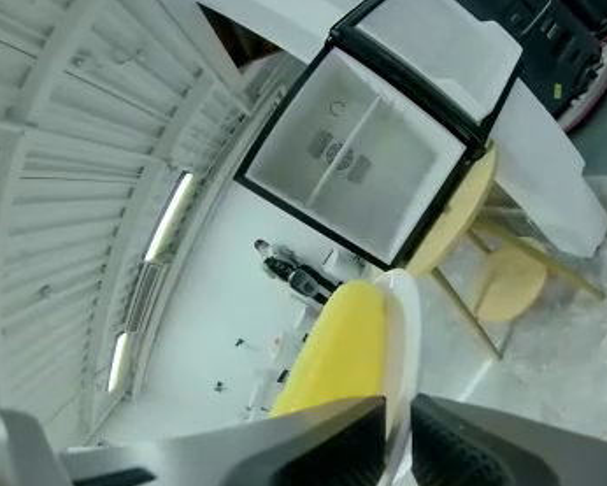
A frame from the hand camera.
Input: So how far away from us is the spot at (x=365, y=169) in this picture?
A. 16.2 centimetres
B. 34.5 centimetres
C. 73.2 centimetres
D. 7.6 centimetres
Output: C
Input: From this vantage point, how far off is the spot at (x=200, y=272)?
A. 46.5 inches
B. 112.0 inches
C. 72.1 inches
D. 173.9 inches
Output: D
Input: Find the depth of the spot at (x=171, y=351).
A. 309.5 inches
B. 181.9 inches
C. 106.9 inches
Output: B
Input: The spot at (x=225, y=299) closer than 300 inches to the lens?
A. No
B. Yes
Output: B
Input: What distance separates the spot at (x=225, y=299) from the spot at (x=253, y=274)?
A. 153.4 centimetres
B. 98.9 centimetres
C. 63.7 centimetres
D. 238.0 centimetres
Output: C
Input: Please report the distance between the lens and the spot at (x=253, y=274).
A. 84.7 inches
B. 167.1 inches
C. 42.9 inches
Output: B
